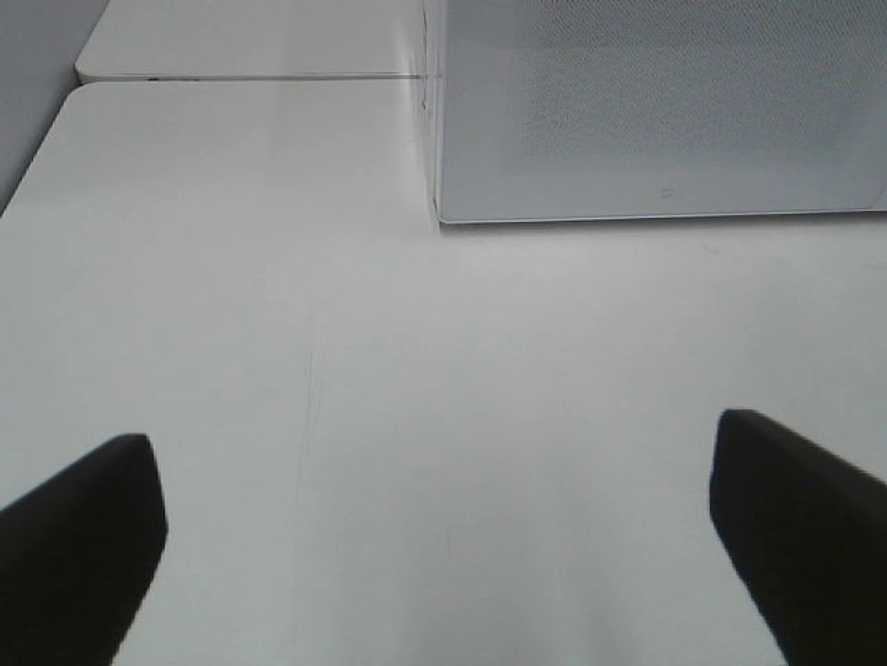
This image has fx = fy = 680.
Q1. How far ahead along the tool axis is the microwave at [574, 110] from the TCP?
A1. The microwave at [574, 110]: 37.5 cm.

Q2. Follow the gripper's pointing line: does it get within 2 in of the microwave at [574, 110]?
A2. no

